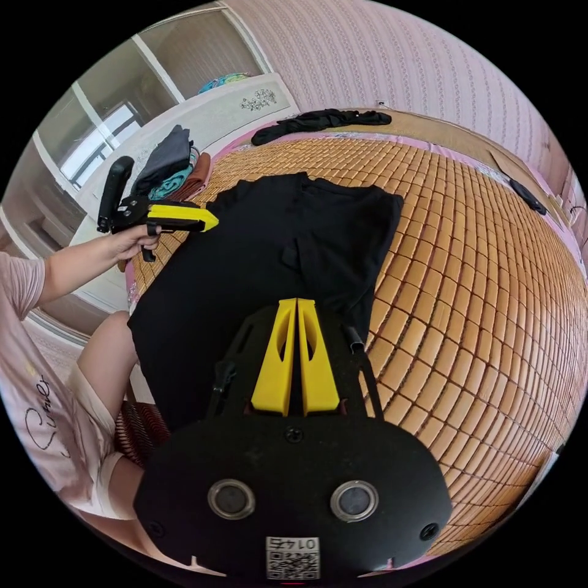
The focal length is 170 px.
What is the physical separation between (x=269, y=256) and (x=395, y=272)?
18.7 cm

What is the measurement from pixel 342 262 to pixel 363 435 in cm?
20.9

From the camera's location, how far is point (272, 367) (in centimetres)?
7.1

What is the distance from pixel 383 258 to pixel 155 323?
1.410 ft

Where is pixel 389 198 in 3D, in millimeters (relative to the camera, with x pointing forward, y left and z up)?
(241, -165, 177)

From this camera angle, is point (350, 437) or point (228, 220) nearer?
point (350, 437)

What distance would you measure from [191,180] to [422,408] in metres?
0.87

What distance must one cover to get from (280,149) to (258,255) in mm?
602

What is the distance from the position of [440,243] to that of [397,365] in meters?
0.19

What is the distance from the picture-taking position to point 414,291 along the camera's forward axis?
0.18 m

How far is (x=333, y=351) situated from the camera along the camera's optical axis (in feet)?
0.26

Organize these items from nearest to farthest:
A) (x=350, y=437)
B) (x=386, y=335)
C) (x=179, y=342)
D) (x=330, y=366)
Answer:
(x=350, y=437) < (x=330, y=366) < (x=386, y=335) < (x=179, y=342)

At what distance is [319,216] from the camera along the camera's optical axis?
0.917 feet

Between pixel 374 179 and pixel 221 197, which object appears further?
pixel 221 197

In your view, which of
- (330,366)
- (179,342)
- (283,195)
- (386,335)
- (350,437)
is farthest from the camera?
(283,195)

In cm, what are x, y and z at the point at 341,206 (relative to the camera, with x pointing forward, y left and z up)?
(27.6, -8.5, 16.8)

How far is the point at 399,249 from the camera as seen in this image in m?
0.21

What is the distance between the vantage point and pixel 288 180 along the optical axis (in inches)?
14.11

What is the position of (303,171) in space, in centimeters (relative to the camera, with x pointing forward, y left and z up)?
(38.6, -2.4, 34.5)

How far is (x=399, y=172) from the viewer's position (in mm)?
283

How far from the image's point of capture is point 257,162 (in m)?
0.53

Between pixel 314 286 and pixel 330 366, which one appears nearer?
pixel 330 366

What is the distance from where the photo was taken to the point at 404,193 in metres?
0.25
